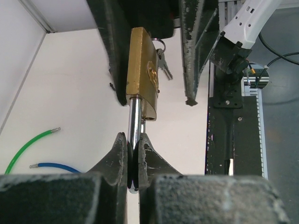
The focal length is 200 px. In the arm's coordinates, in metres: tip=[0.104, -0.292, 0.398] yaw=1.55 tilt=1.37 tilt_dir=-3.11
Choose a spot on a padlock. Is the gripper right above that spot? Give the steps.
Padlock: pixel (143, 70)
Where the gripper would land: (179, 192)
Gap right in the image ≈ 0.015 m (measured parallel to the ground, though from here the point appears left of the landing spot)
Gap up in the image ≈ 0.034 m
Image right, in the arm's axes = (cos(yaw), sin(yaw)) = (cos(1.55), sin(1.55)) = (0.021, 1.000)
Image up, in the arm's axes = (-sin(yaw), cos(yaw)) = (-1.000, 0.021)
Move = gap right · image right + gap up · image up = 0.015 · (0.021, 1.000) + 0.034 · (-1.000, 0.021) = (-0.034, 0.016) m
New position = tip + move = (0.104, -0.292) + (-0.034, 0.016) = (0.070, -0.276) m
Length of the move = √((-0.034)² + 0.016²) = 0.038 m
Lined up (within 0.02 m)? 0.038 ≥ 0.02, so no
